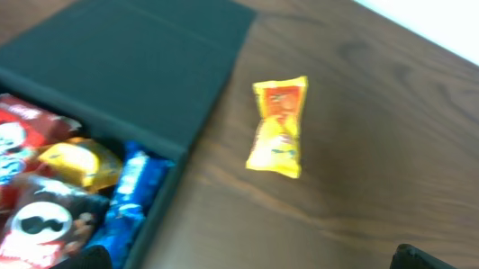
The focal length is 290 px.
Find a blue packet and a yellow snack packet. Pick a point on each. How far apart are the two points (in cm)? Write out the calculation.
Blue packet: pixel (146, 169), depth ≈ 30.0 cm
Yellow snack packet: pixel (274, 156), depth ≈ 35.6 cm
Difference across the image ≈ 13.7 cm
Depth difference = 35.6 - 30.0 = 5.6 cm
Distance = √(difference across the image² + depth difference²) = √(13.7² + 5.6²) = 14.8 cm
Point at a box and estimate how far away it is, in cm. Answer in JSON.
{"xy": [122, 64], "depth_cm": 31.0}
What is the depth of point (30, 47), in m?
0.282
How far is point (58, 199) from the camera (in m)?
0.258
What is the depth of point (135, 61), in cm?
32.0
